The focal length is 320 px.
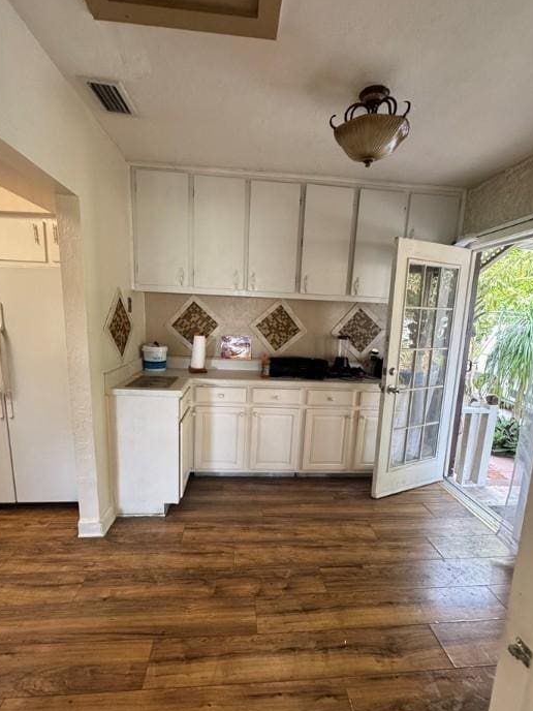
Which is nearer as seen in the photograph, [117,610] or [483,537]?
[117,610]

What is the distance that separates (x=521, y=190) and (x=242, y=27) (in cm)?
213

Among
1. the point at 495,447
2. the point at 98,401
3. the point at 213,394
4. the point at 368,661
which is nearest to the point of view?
the point at 368,661

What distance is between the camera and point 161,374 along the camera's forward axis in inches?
108

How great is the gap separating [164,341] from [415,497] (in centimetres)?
266

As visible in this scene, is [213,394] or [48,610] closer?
[48,610]

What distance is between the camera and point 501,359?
11.1 feet

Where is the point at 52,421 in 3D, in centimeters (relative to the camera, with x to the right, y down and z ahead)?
(-148, 46, 219)

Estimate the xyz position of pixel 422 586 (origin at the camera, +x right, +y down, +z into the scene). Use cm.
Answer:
(88, 131, 176)

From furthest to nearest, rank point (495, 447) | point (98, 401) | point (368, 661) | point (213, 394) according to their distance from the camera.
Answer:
point (495, 447)
point (213, 394)
point (98, 401)
point (368, 661)

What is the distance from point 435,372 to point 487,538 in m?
1.28

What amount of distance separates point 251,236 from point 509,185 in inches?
76.6

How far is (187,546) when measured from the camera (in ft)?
6.49

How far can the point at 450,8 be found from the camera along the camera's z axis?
122 centimetres

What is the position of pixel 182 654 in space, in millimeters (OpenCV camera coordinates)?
(-365, 1296, 1331)

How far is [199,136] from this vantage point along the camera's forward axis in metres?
2.20

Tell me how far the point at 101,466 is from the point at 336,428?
6.09 feet

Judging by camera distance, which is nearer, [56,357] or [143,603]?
[143,603]

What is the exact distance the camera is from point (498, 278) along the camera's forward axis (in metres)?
3.92

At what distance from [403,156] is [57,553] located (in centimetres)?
344

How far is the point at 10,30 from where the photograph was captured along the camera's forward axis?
129cm

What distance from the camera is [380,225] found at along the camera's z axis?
2.84 meters

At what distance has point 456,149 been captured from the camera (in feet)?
7.17
